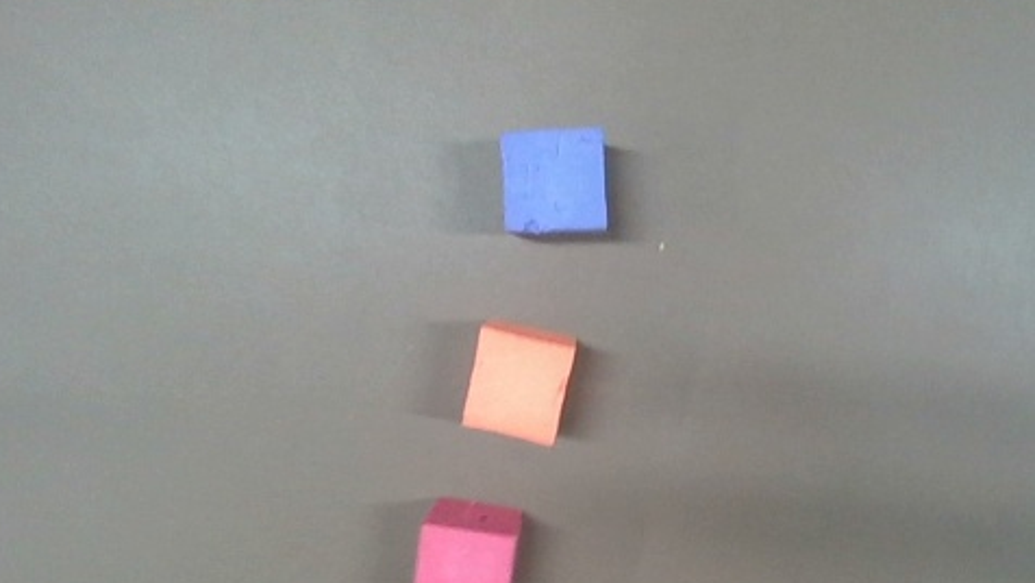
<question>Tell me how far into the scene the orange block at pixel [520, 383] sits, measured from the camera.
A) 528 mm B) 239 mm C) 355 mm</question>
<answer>A</answer>
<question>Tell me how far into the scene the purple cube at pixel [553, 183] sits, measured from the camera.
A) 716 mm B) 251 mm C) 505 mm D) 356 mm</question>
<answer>C</answer>
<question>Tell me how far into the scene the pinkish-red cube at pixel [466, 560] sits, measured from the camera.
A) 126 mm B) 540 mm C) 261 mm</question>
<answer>B</answer>
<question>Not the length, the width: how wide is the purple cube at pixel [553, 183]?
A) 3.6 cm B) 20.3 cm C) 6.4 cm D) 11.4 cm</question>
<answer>C</answer>
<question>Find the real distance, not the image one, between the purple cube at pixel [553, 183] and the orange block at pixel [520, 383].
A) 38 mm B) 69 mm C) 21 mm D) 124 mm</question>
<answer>D</answer>
